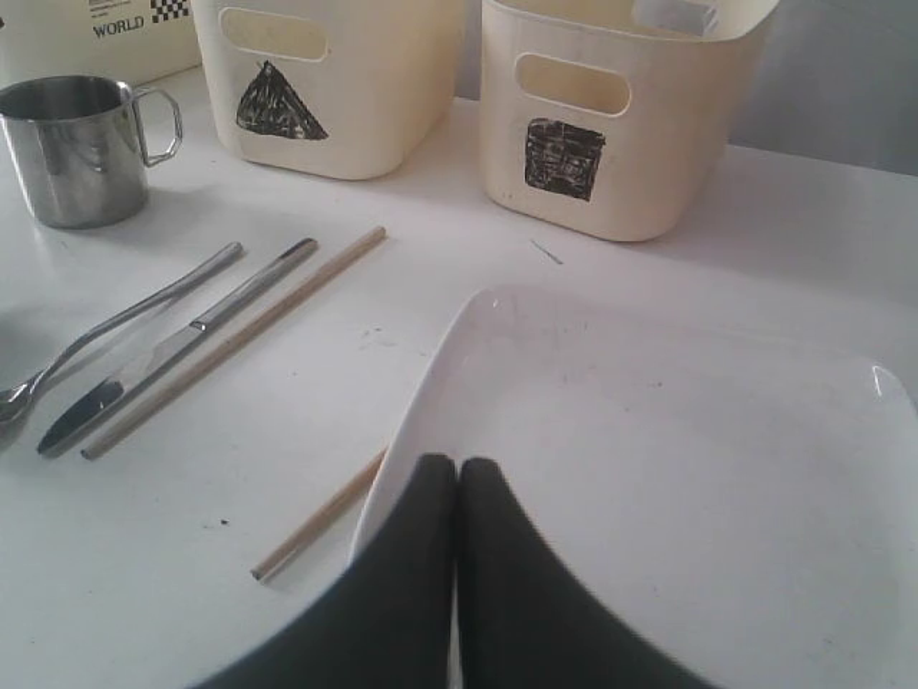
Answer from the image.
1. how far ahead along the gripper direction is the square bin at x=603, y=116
The square bin: 37.6 centimetres.
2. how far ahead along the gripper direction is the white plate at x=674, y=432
The white plate: 21.6 centimetres.
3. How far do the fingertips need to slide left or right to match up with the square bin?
My estimate is 10.0 centimetres to the right.
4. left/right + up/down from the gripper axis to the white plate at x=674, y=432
Shift 11.4 centimetres to the right and 11.3 centimetres down.
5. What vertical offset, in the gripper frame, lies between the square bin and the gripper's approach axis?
Nudge it 2.9 centimetres up.
